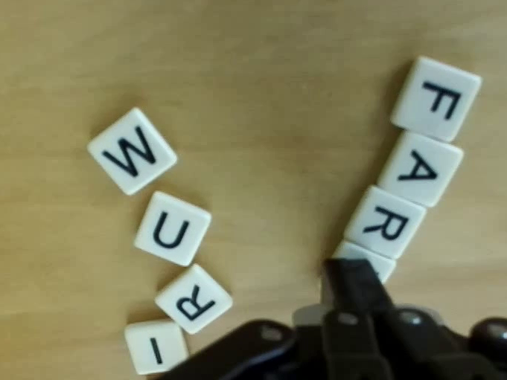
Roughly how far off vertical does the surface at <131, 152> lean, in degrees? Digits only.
90
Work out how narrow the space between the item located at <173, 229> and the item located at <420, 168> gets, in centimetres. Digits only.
5.1
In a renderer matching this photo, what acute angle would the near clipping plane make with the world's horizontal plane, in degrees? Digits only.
21
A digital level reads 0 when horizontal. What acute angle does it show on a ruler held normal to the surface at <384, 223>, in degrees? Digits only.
89
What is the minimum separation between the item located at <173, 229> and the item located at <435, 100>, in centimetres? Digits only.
5.8
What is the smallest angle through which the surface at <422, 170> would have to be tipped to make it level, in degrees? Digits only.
1
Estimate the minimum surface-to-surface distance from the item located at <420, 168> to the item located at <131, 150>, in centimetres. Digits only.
5.9
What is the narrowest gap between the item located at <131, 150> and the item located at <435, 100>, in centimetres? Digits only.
6.1
